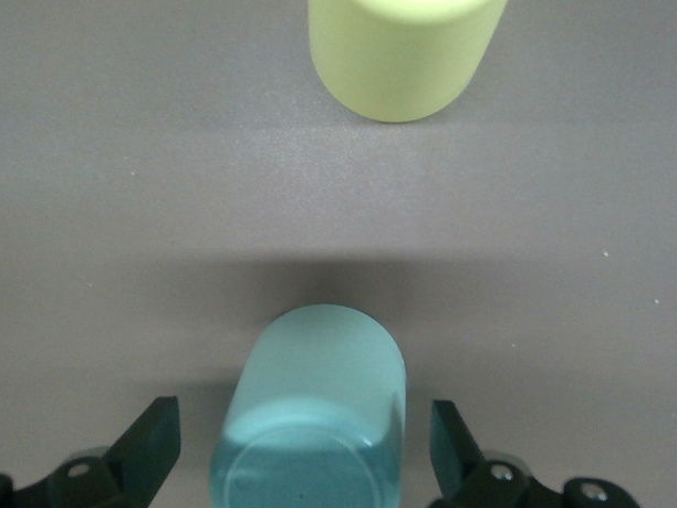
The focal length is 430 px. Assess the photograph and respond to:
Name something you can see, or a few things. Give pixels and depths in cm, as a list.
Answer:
- mint cup [313,414]: 11.6 cm

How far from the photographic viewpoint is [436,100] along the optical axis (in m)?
0.171

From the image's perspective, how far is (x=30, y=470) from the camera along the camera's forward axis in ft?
0.693

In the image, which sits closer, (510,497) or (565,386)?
(510,497)

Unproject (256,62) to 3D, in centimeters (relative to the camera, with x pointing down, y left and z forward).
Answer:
(-8.5, 3.7, 18.9)

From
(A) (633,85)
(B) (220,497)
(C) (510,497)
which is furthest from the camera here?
(A) (633,85)

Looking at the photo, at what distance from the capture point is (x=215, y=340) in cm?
20.1

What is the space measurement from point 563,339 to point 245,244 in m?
0.152

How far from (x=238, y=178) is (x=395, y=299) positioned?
9.0 centimetres

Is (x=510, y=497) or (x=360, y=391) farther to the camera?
(x=360, y=391)

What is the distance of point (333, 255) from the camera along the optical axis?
0.195 m

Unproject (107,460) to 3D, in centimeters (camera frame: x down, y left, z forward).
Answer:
(5.5, 6.1, 11.2)

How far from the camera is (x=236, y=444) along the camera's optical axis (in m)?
0.118

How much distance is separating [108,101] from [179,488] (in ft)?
0.614

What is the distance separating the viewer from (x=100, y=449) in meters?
0.193

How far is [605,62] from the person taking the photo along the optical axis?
18.2cm

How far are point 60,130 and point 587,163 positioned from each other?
9.37 inches

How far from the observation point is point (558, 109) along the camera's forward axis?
185 mm
